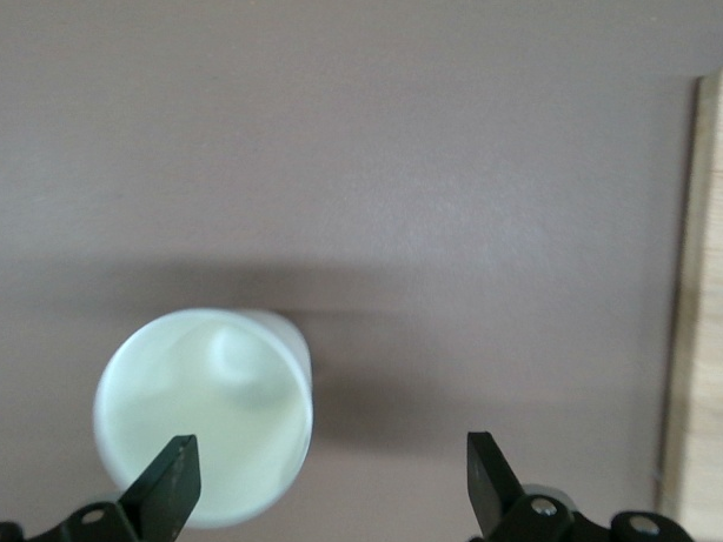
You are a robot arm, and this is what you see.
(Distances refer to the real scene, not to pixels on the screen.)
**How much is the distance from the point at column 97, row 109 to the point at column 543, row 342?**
261mm

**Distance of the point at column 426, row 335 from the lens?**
237mm

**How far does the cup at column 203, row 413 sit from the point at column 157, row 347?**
42mm

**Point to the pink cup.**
I can't find the pink cup in this picture.

